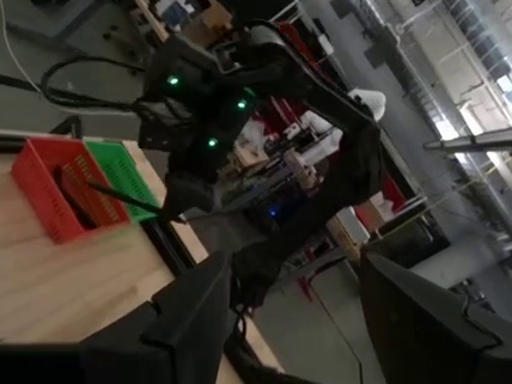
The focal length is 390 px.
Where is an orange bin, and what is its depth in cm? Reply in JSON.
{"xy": [54, 157], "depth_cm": 57.4}
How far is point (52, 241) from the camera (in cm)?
51.5
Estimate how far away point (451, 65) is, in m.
3.903
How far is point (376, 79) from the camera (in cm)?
441.3
